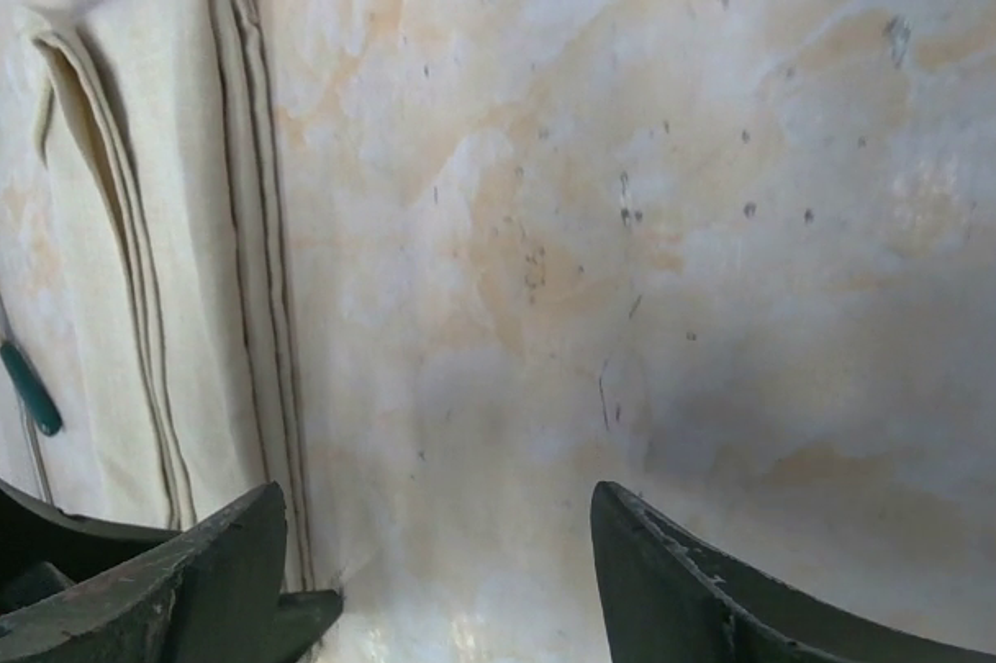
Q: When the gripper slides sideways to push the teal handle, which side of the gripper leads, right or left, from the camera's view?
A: Left.
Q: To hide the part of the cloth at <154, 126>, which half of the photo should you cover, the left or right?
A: Left.
